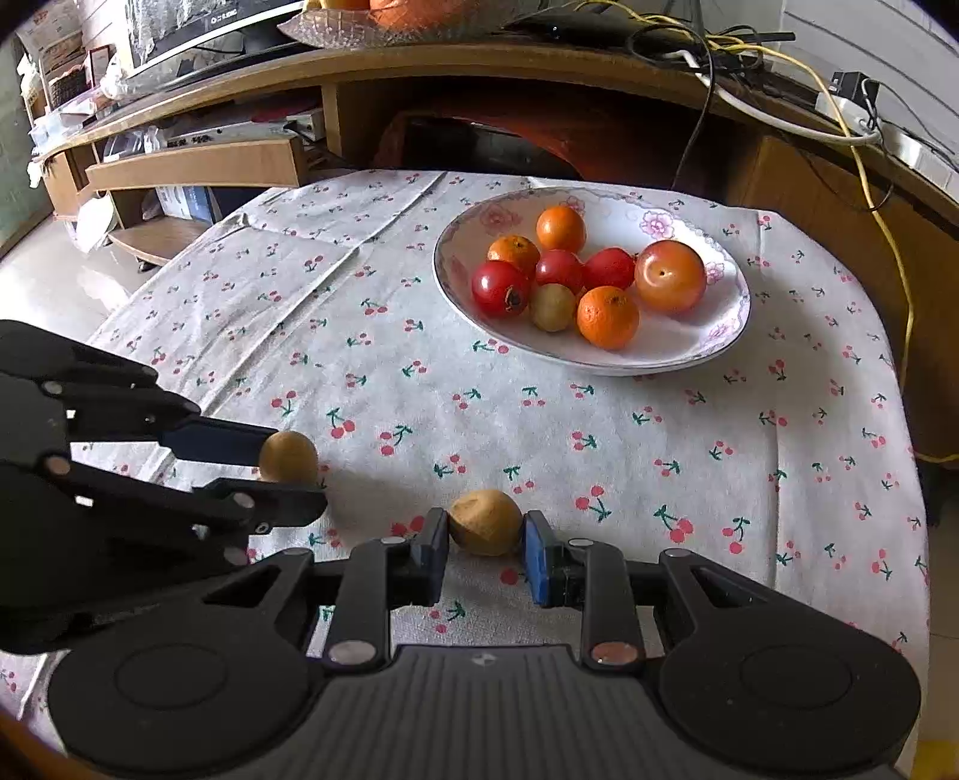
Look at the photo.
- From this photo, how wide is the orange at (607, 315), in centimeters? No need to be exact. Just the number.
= 3
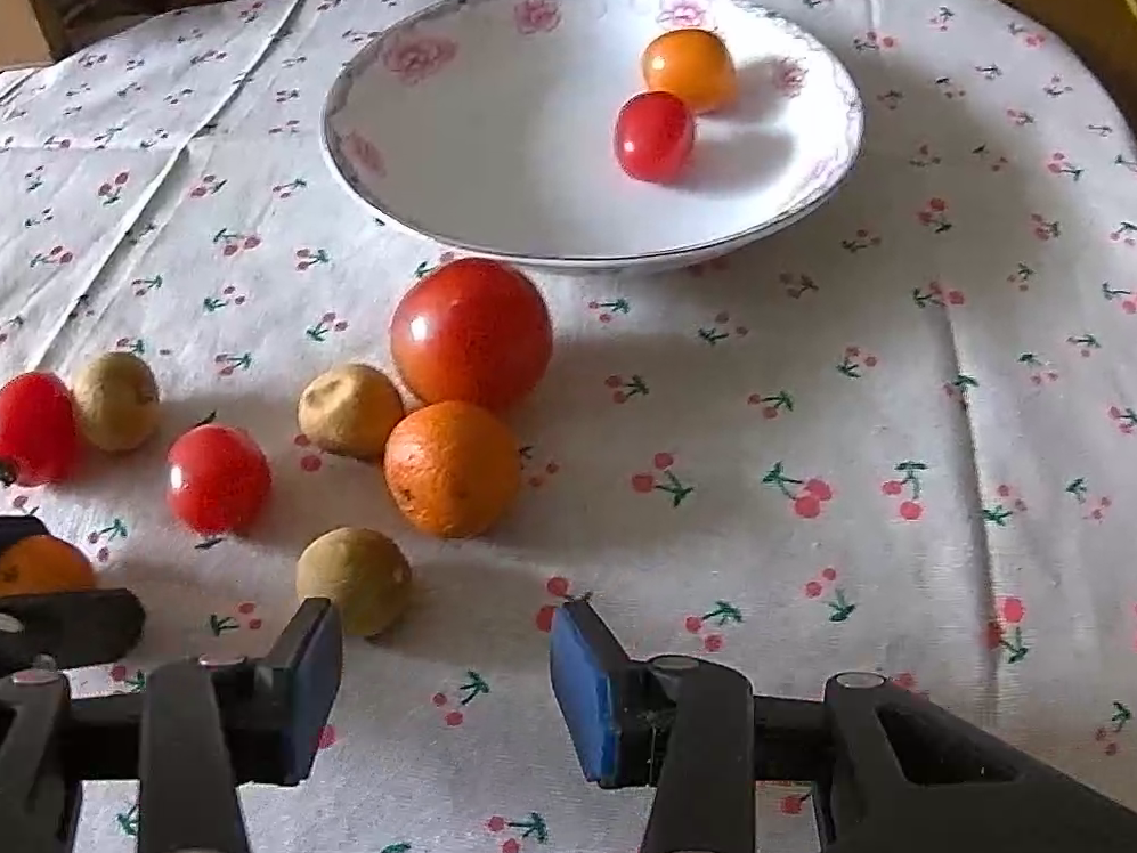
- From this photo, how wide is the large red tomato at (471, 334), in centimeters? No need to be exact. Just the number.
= 4
